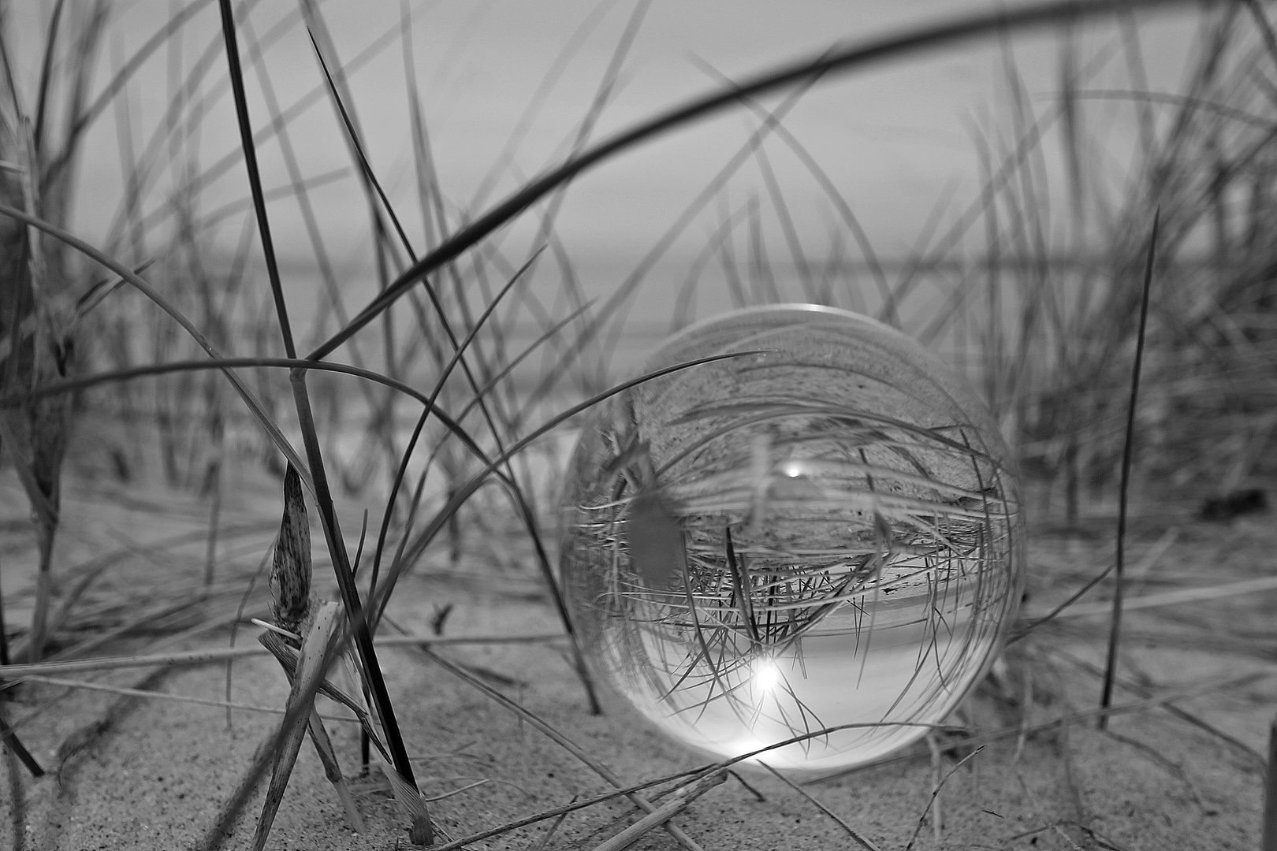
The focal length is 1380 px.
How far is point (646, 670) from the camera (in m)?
0.250
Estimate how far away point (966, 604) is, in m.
0.243
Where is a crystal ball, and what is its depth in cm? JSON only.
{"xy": [793, 539], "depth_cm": 23.3}
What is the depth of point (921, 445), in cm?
24.2
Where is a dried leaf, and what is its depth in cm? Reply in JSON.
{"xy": [292, 559], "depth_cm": 21.0}
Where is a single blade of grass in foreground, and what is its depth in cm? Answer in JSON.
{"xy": [1126, 476], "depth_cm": 26.3}
